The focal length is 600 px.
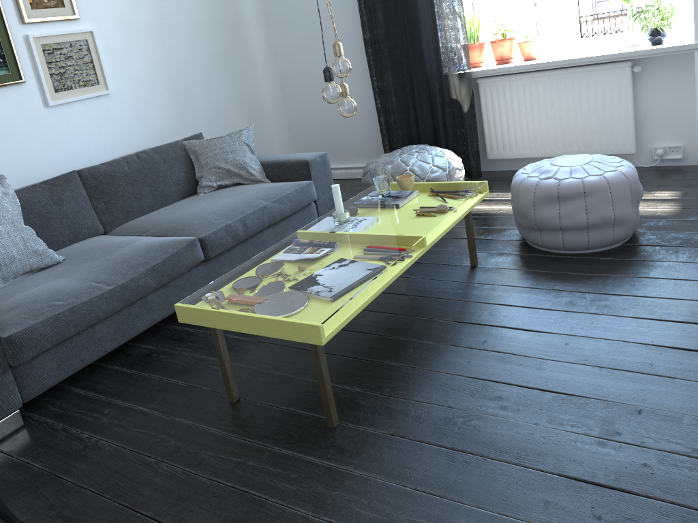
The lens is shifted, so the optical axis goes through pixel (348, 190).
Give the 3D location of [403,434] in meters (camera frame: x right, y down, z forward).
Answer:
(0.16, 0.73, 1.78)

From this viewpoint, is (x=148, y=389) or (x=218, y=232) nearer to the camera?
(x=148, y=389)

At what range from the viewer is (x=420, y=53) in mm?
4271

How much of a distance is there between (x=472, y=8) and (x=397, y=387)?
338 centimetres

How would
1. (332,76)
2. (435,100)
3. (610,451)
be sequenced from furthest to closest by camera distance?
1. (435,100)
2. (332,76)
3. (610,451)

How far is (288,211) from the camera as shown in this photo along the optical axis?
3.40m

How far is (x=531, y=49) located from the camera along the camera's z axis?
13.7 feet

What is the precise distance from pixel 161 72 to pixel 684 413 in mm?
3621

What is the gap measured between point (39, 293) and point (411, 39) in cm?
291

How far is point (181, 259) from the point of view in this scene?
275 centimetres

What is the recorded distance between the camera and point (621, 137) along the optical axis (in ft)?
12.7

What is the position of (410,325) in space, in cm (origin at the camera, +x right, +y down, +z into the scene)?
(25, 55, 242)

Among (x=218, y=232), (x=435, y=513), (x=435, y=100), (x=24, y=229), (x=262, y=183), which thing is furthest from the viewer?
(x=435, y=100)

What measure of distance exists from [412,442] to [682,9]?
11.4ft

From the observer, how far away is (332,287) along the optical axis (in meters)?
10.8

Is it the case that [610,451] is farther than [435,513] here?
Yes

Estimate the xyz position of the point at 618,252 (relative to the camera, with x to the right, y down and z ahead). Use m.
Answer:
(1.23, 0.29, 2.74)

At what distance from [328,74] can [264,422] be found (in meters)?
1.21

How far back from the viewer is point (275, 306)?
35.9 feet

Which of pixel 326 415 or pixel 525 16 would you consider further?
pixel 525 16

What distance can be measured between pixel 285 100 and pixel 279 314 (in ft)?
21.2

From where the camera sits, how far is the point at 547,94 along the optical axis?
4.04 meters

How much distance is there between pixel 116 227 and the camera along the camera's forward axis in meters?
3.32
